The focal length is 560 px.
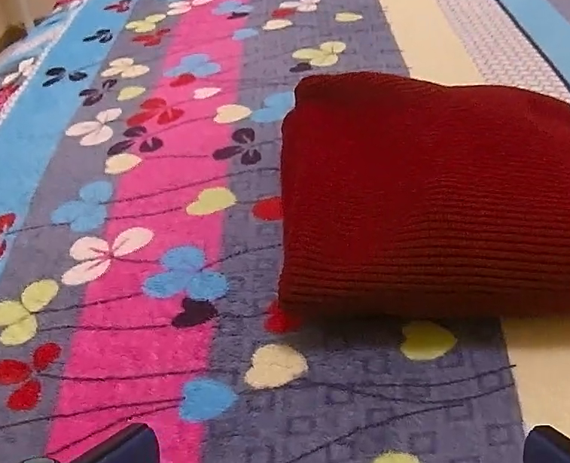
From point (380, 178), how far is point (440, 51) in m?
0.41

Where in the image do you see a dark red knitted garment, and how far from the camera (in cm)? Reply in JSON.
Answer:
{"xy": [457, 202], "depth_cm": 36.1}

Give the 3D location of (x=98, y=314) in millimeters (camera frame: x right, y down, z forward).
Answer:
(-151, 63, 430)

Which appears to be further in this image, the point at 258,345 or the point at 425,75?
the point at 425,75

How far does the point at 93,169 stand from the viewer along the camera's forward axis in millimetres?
578

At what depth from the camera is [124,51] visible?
31.17 inches

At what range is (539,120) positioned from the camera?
454mm

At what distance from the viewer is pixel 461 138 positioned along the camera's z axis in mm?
410

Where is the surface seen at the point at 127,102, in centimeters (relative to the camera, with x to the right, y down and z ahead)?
(-19.9, -16.4, 67.6)

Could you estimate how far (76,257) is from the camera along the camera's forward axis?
0.48m

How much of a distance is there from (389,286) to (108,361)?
0.698 ft

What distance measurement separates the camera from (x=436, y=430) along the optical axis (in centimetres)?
33.2

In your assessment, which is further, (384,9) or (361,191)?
(384,9)

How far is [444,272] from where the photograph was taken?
1.148 feet

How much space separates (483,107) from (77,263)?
0.38 meters

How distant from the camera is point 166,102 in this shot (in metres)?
0.67

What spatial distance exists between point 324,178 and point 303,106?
0.368ft
